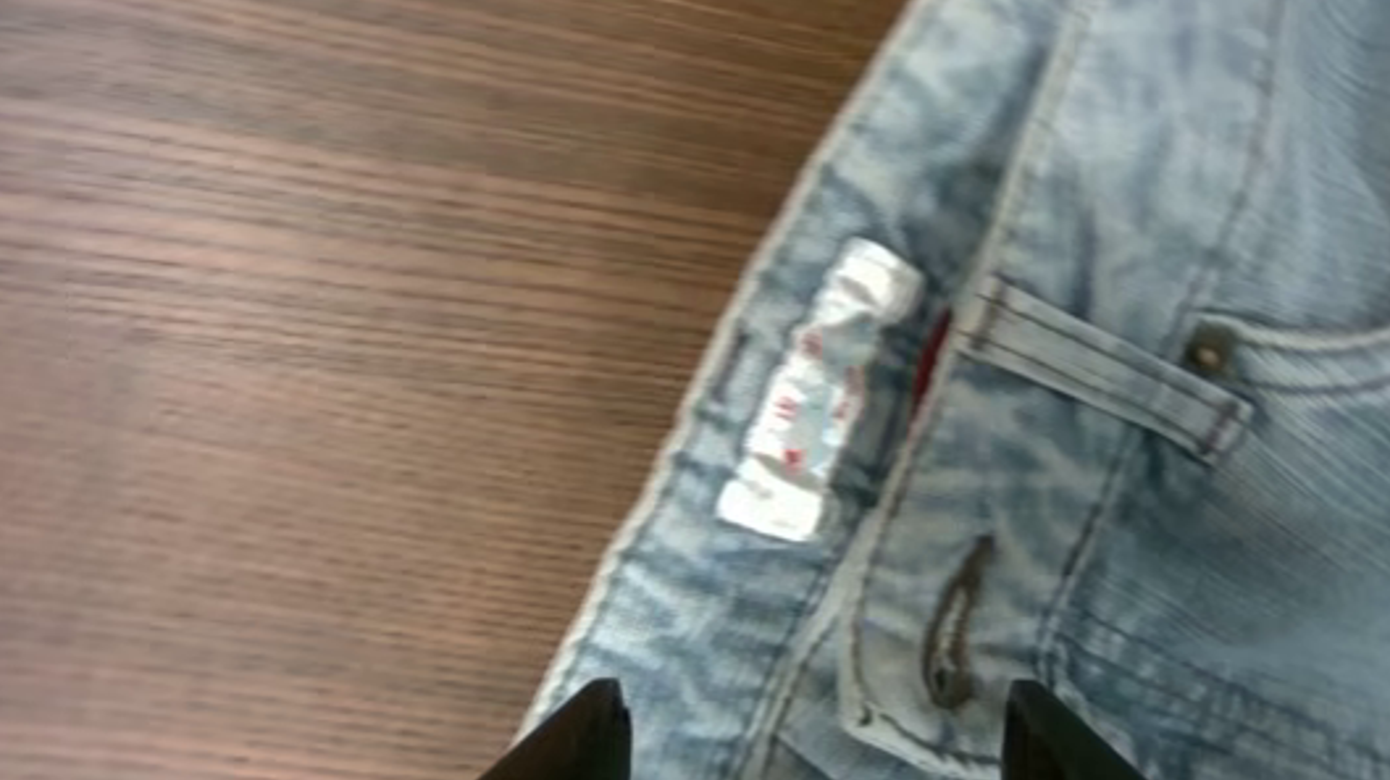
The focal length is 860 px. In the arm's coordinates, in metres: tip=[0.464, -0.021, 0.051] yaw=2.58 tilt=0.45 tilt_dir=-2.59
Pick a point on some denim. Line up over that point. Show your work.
Denim: at (1275, 153)
Going straight down, the gripper lands at: (750, 591)
Offset right in the image ≈ 0.103 m
Offset up in the image ≈ 0.084 m
Image right, in the arm's axes = (cos(yaw), sin(yaw)) = (cos(2.58), sin(2.58)) = (-0.846, 0.533)
Image up, in the arm's axes = (-sin(yaw), cos(yaw)) = (-0.533, -0.846)
Move = offset right · image right + offset up · image up = 0.103 · (-0.846, 0.533) + 0.084 · (-0.533, -0.846) = (-0.132, -0.016) m
Target = tip + move = (0.464, -0.021) + (-0.132, -0.016) = (0.332, -0.037) m
Length of the move = √((-0.132)² + (-0.016)²) = 0.133 m
Lined up before moving (within 0.02 m)? 0.133 ≥ 0.02, so no
